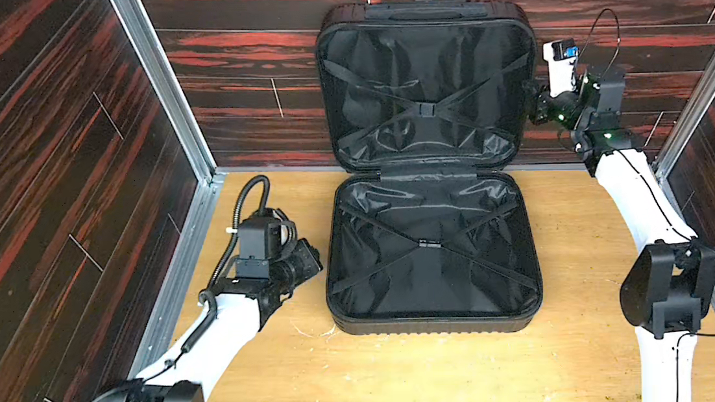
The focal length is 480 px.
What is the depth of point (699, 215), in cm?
111.4
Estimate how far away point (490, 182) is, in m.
1.088
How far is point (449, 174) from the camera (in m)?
1.085
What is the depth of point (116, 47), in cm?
90.6
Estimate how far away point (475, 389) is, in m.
0.883
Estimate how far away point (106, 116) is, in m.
0.868
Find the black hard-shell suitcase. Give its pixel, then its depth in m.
(426, 102), 0.978 m
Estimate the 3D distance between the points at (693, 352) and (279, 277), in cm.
59.4
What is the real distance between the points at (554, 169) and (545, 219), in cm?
15.7
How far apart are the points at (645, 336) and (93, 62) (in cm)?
99.6
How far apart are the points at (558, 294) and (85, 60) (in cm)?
98.6
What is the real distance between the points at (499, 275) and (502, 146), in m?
0.330
